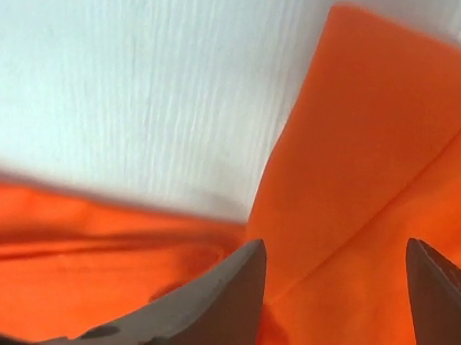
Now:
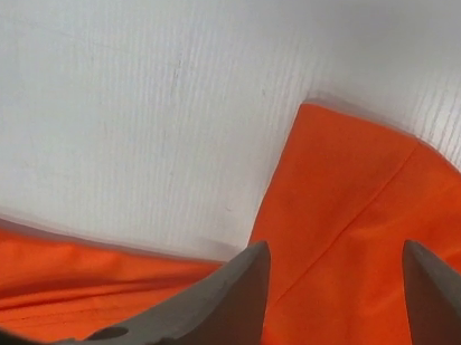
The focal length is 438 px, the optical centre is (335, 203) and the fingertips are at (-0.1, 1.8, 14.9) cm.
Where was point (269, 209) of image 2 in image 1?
[281, 160]
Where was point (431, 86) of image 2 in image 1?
out of view
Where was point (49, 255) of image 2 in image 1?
[0, 200]
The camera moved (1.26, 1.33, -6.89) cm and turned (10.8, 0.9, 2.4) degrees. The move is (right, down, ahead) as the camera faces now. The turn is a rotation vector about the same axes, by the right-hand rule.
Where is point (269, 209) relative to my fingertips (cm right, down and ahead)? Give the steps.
Same point in image 1: (281, 160)
Lens distortion: small
Without the rotation = (281, 160) rotated by (-10.8, -0.9, -2.4) degrees = (274, 245)
Disparity in y = 245 - 209 = 36 px
Pixels from centre = 245 - 203 = 42 px
Depth = (focal length * move down - pixels from centre * move ahead) / disparity = (438 * 1.33 - 42 * (-6.89)) / 36 = (582.54 - (-289.38)) / 36 = 871.92 / 36 = 24.2 cm
Right of the camera = (x - centre x) * depth / focal length = (269 - 335) * 24.2 / 438 = -3.6 cm
Down from the camera = (y - centre y) * depth / focal length = (209 - 203) * 24.2 / 438 = 0.3 cm
Offset = (right, down, depth) - fingertips = (-3.6, 0.3, 24.2) - (-0.1, 1.8, 14.9) = (-3.5, -1.5, 9.3) cm
If I closed now, would that point be between the fingertips? no
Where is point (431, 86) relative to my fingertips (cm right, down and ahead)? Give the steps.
Same point in image 1: out of view, so can't triangulate
Depth by eye ~ 23.5 cm
Right of the camera = (x - centre x) * depth / focal length = (431 - 335) * 23.5 / 438 = 5.2 cm
Down from the camera = (y - centre y) * depth / focal length = (86 - 203) * 23.5 / 438 = -6.3 cm
Offset = (right, down, depth) - fingertips = (5.2, -6.3, 23.5) - (-0.1, 1.8, 14.9) = (5.3, -8.1, 8.6) cm
If I closed now, would that point be between the fingertips? no
